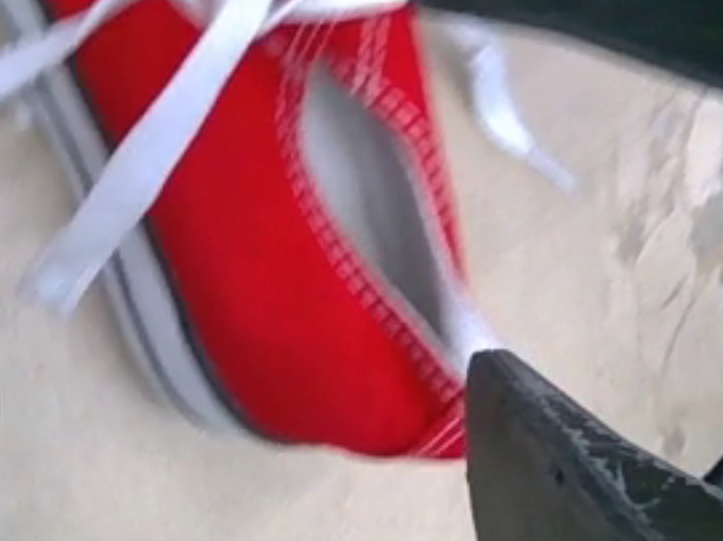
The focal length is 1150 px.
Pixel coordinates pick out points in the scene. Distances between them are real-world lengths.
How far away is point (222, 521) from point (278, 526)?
1.9 centimetres

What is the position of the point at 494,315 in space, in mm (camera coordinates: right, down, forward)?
(38, 13, 341)

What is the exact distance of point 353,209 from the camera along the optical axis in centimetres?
22.5

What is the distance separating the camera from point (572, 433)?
11.3cm

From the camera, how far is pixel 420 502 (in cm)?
33.2

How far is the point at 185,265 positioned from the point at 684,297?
0.772ft

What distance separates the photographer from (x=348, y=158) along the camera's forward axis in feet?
0.727

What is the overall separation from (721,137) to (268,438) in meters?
0.231

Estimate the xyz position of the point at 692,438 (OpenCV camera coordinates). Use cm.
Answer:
(11.7, 5.9, 42.4)

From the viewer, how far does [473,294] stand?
334 millimetres

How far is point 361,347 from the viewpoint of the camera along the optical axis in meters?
0.229

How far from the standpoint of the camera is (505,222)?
337mm

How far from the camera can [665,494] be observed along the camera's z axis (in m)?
0.099

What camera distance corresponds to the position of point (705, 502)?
3.86 inches

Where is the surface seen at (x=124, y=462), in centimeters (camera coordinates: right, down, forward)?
(-5.5, 4.3, 26.3)

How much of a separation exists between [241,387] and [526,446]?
0.125 meters

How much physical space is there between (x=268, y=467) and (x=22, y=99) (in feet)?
0.374

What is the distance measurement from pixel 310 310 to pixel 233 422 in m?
0.036
